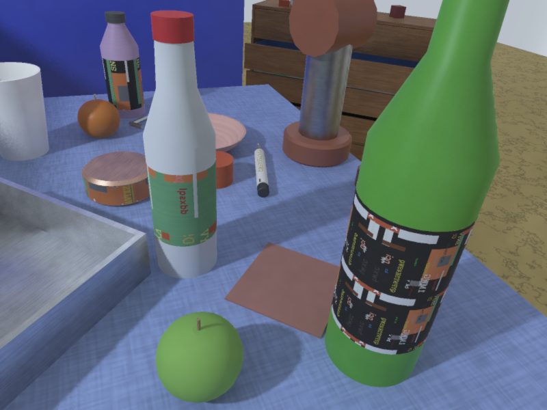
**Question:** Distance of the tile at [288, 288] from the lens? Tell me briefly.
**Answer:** That's 39.3 cm.

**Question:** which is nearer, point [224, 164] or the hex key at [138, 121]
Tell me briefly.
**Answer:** Point [224, 164].

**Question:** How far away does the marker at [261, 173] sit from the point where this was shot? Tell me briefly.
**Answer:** Roughly 55.1 cm.

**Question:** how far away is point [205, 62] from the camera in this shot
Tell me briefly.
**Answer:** Looks like 105.6 cm.

